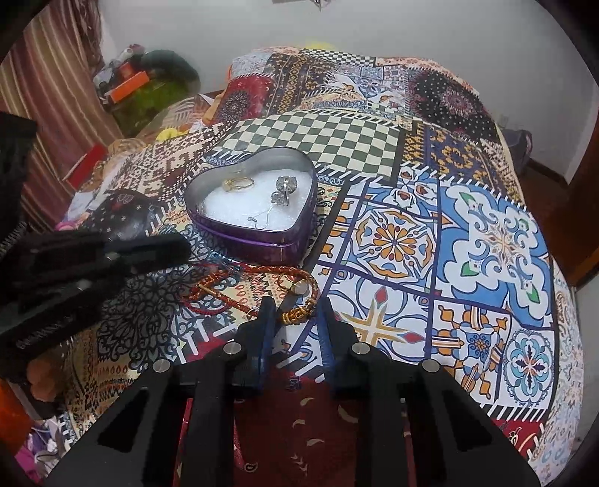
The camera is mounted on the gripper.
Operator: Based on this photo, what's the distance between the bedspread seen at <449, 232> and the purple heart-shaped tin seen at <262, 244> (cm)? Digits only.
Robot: 14
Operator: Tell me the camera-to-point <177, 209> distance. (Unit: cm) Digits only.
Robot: 22
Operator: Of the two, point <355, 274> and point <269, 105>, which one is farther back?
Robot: point <269, 105>
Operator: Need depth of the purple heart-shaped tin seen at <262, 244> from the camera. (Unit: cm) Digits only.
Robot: 13
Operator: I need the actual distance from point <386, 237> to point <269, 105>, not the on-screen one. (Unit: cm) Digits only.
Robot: 49
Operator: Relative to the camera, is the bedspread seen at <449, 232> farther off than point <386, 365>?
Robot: yes
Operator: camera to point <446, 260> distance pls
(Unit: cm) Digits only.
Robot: 14
